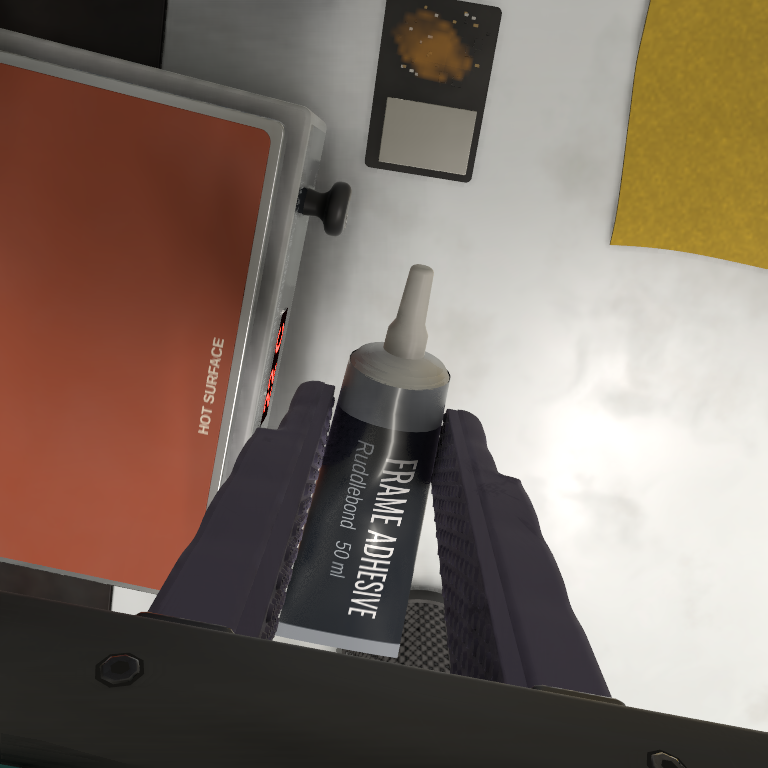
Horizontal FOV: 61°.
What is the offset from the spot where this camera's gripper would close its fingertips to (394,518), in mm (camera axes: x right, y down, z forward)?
(3, 27, -4)

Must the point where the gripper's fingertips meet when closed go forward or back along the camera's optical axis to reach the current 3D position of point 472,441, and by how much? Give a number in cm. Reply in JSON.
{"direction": "back", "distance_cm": 2.8}

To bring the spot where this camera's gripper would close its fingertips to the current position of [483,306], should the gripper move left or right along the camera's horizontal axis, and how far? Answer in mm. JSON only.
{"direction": "right", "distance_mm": 47}

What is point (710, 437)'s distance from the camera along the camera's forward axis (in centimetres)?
32.5

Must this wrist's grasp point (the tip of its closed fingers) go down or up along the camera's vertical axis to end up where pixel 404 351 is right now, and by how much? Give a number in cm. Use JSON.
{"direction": "up", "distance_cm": 2.4}

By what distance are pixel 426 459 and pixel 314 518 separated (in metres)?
0.043

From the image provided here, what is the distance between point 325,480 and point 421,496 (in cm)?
3.0

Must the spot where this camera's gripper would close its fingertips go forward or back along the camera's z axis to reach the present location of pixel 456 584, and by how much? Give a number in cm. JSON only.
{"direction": "back", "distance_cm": 7.2}

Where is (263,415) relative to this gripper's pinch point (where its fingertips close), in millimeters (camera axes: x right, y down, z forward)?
(-53, -1, 80)

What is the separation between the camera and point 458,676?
2.99 inches

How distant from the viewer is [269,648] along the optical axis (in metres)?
0.074

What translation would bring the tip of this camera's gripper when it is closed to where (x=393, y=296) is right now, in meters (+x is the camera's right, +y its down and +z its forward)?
(0.005, -0.056, 0.098)

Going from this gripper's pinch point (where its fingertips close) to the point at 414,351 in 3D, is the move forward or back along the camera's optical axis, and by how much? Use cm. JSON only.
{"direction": "back", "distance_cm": 2.6}

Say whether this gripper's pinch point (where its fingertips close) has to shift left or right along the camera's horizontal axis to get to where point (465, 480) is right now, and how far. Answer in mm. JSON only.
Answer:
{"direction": "right", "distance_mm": 20}

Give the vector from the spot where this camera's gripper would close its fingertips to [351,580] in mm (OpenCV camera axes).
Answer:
(-11, 51, 9)

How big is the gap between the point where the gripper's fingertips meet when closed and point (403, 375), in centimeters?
3.5

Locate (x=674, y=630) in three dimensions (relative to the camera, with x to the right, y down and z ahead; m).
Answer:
(0.161, 0.136, 0.360)

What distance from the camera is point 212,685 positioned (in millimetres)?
67

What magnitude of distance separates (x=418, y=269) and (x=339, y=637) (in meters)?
0.136

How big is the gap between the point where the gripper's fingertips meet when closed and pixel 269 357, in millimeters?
77
